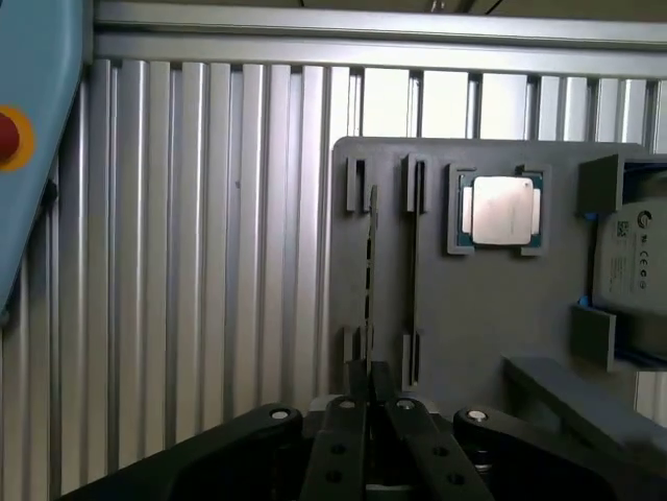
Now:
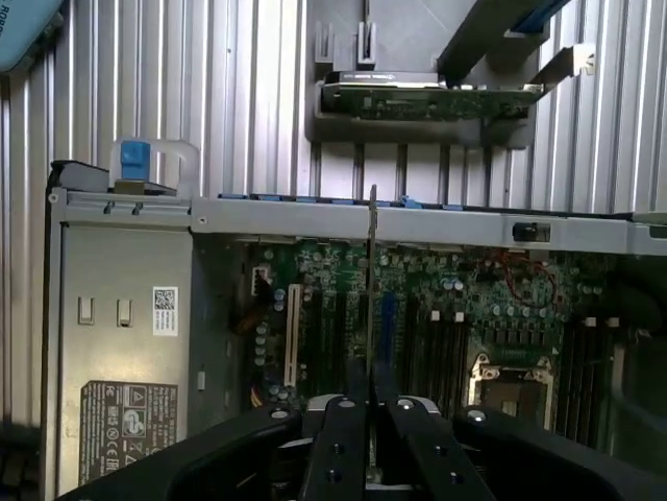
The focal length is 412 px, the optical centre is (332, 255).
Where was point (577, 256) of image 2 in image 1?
out of view
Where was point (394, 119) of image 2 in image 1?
hidden
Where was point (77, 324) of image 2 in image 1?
out of view
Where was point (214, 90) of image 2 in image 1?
[208, 393]
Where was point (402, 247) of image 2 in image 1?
out of view
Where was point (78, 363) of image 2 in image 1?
out of view
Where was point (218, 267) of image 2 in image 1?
out of view
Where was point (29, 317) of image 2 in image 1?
out of view
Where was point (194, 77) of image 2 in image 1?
[182, 377]
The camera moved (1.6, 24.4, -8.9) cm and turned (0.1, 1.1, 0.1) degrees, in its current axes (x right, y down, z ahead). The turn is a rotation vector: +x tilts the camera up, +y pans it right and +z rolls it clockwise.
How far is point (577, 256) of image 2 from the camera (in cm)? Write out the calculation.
In image 1: out of view, so can't triangulate
Estimated depth ≈ 36.2 cm
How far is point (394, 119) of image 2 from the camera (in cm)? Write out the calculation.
In image 1: hidden, so can't triangulate
Estimated depth ≈ 35.3 cm
